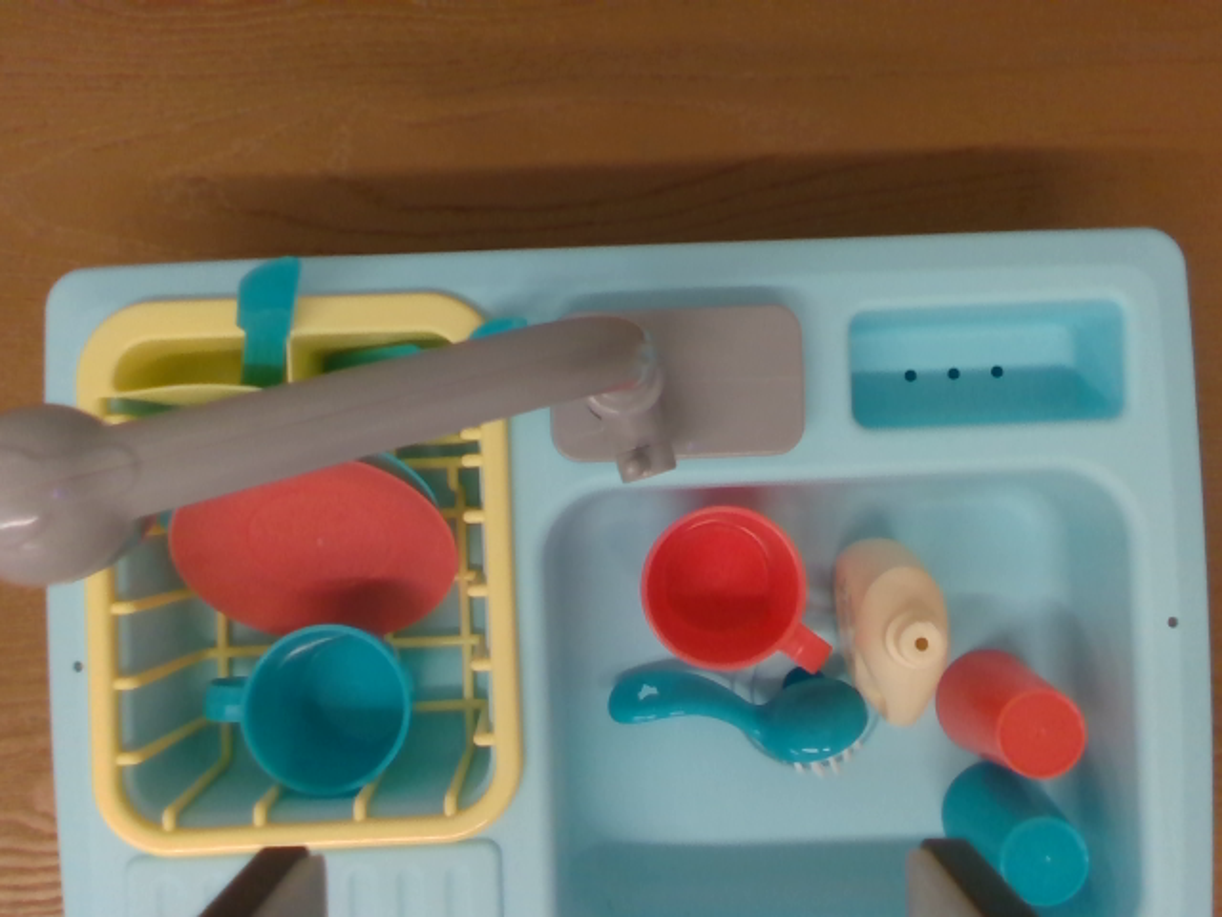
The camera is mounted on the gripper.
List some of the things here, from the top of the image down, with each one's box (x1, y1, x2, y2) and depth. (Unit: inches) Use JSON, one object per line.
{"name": "light blue toy sink", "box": [48, 231, 1212, 917], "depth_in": 17.3}
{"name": "yellow dish rack", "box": [76, 292, 521, 856], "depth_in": 16.1}
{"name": "grey toy faucet", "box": [0, 315, 676, 585], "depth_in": 7.9}
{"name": "red plate", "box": [170, 462, 458, 634], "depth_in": 16.7}
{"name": "red cup", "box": [642, 506, 831, 672], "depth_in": 17.8}
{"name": "beige plastic bottle", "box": [834, 539, 949, 726], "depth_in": 14.7}
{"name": "teal cup", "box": [204, 625, 414, 797], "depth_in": 17.6}
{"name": "red cup", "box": [936, 650, 1086, 779], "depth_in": 16.4}
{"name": "teal scrub brush", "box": [609, 671, 871, 776], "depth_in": 16.9}
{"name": "teal cup", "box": [941, 762, 1088, 907], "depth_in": 16.3}

